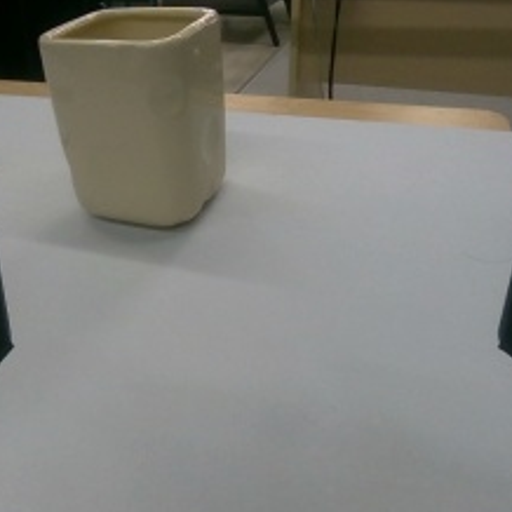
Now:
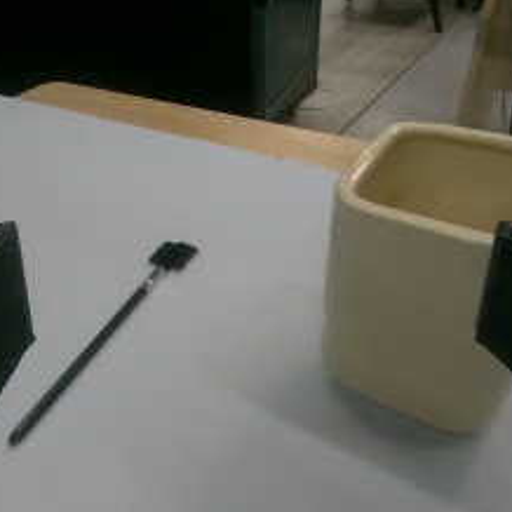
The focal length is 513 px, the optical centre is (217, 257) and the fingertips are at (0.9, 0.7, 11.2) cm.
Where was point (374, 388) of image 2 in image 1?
[114, 208]
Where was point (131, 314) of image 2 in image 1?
out of view
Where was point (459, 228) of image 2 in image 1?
[132, 41]
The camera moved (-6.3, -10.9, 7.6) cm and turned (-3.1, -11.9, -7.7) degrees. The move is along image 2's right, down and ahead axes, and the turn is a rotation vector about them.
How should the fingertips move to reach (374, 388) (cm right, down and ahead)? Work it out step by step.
Same point in image 1: (114, 208)
Lens distortion: small
Without the rotation = (114, 208) rotated by (3.1, 11.9, 7.7) degrees = (230, 175)
Parallax in y = 175 - 388 = -213 px
Pixels from centre = 175 - 257 = -82 px
Depth = (focal length · move down - pixels from centre · move ahead) / parallax = (513 · (-10.9) - (-82) · 7.6) / (-213) = (-5591.7 - (-623.2)) / (-213) = -4968.5 / (-213) = 23.3 cm
Right of the camera = (x - centre x) · depth / focal length = (374 - 217) · 23.3 / 513 = 7.1 cm
Down from the camera = (y - centre y) · depth / focal length = (388 - 257) · 23.3 / 513 = 5.9 cm
From the fingertips = (right, down, depth) - fingertips = (7.1, 5.9, 23.3) - (0.9, 0.7, 11.2) = (6.2, 5.2, 12.1) cm
Between the fingers? no
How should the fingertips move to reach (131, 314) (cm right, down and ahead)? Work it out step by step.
Same point in image 1: out of view, so can't triangulate
Depth by eye ≈ 29.9 cm
Right of the camera = (x - centre x) · depth / focal length = (131 - 217) · 29.9 / 513 = -5.0 cm
Down from the camera = (y - centre y) · depth / focal length = (314 - 257) · 29.9 / 513 = 3.3 cm
From the fingertips = (right, down, depth) - fingertips = (-5.0, 3.3, 29.9) - (0.9, 0.7, 11.2) = (-5.9, 2.6, 18.7) cm
Between the fingers? no
